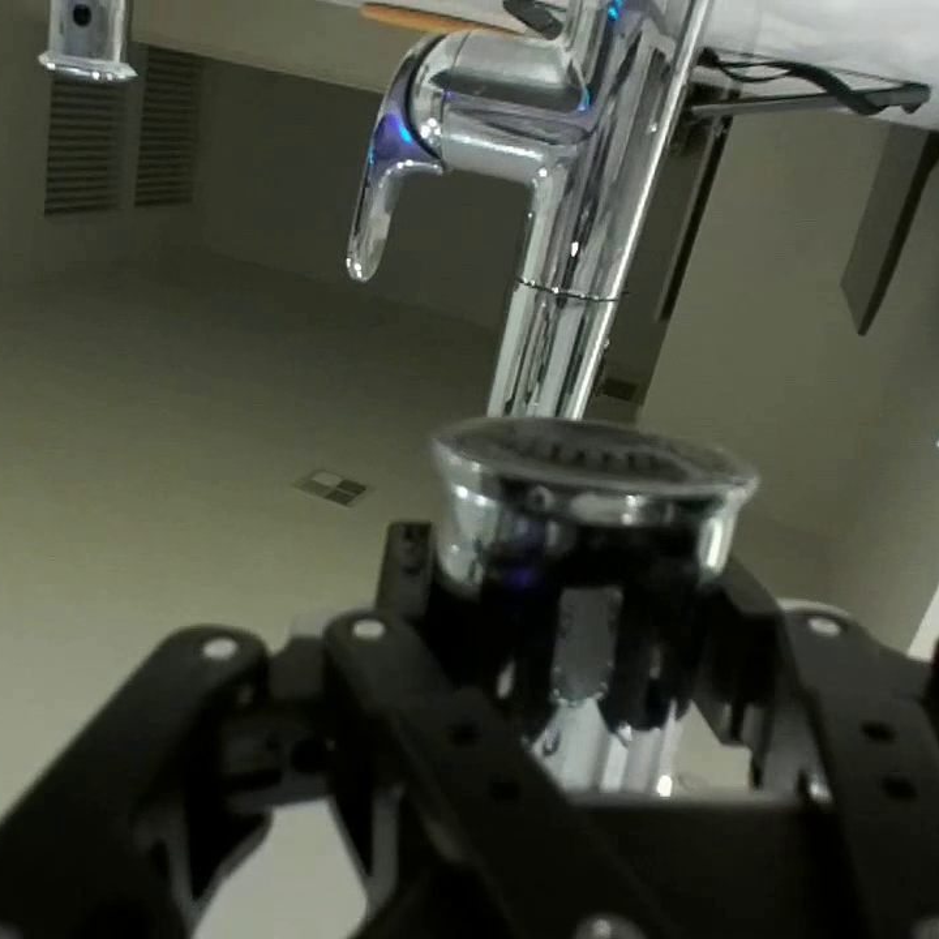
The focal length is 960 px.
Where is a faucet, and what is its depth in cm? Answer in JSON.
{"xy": [545, 108], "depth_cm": 30.4}
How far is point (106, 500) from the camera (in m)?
4.028
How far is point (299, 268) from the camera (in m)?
7.986
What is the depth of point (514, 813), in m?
0.084
